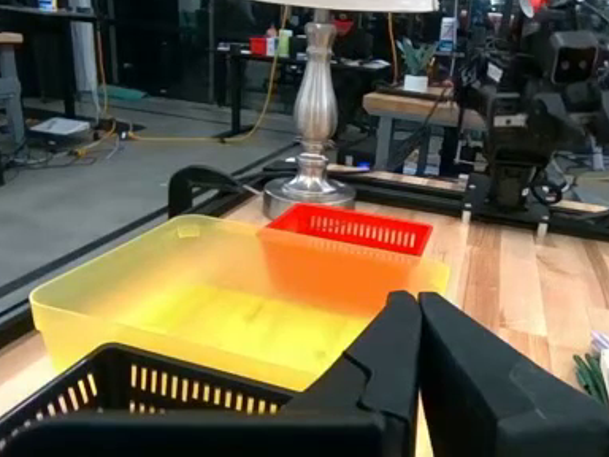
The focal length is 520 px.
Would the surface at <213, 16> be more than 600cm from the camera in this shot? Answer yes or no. no
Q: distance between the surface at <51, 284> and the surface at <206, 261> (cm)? about 15.8cm
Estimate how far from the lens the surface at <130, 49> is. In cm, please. about 504.9cm
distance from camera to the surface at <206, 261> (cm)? about 50.1cm
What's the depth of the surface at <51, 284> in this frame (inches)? about 14.3in
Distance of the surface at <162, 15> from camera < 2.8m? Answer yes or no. no
